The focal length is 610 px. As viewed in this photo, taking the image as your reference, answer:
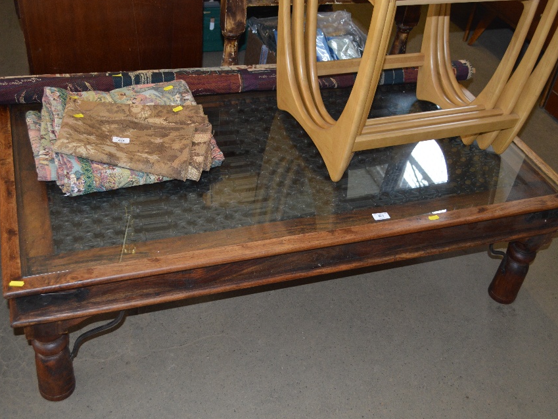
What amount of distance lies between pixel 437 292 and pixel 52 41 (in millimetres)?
1487

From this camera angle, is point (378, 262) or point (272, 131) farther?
point (272, 131)

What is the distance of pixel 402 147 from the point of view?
1.77m

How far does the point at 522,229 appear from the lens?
1610mm

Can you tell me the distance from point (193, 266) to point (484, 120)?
0.88 meters

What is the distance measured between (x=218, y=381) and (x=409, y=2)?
102cm

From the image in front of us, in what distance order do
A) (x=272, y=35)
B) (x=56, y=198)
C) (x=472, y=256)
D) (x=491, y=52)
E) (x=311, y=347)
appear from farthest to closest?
1. (x=491, y=52)
2. (x=272, y=35)
3. (x=472, y=256)
4. (x=311, y=347)
5. (x=56, y=198)

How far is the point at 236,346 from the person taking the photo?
1.66 m

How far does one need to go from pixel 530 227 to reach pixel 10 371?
1.39m

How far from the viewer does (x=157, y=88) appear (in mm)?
1704

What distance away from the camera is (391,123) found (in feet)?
5.08

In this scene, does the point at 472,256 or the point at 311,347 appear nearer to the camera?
the point at 311,347

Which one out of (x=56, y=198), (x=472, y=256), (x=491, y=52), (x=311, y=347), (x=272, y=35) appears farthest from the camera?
(x=491, y=52)

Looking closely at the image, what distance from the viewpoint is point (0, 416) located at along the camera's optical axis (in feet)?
4.68

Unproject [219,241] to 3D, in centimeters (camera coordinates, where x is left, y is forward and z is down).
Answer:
(13, 134, 7)

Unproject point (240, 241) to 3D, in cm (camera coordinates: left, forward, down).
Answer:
(8, 134, 7)

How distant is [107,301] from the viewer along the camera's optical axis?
128cm

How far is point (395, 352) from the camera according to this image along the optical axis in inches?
66.8

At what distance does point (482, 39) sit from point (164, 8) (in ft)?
6.83

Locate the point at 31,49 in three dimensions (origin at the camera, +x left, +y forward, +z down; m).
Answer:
(0.82, 1.99, -0.53)

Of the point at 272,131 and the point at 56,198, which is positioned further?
the point at 272,131

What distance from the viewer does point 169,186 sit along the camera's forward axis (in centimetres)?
148

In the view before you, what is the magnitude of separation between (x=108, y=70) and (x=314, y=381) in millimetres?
1297
